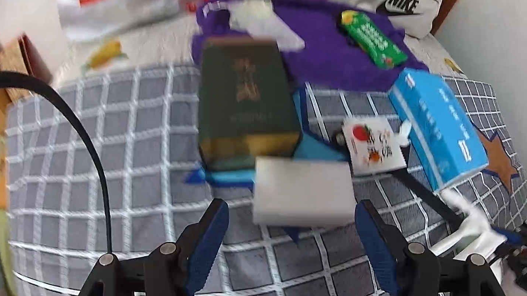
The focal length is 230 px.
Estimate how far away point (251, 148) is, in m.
0.176
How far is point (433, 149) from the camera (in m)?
0.236
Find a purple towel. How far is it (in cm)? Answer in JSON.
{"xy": [329, 61], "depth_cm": 26.2}
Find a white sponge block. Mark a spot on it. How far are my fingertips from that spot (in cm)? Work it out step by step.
Where the fingertips would meet: at (291, 203), depth ≈ 13.1 cm
White sponge block: at (294, 192), depth ≈ 17.5 cm
Forward = object depth − fingertip depth = 17.5 − 13.1 = 4.4 cm
Right of the fingertips ≈ 0.2 cm
Down from the fingertips ≈ 0.2 cm
Distance = √(forward² + right² + down²) = √(4.4² + 0.2² + 0.2²) = 4.4 cm
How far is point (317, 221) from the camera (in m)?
0.176
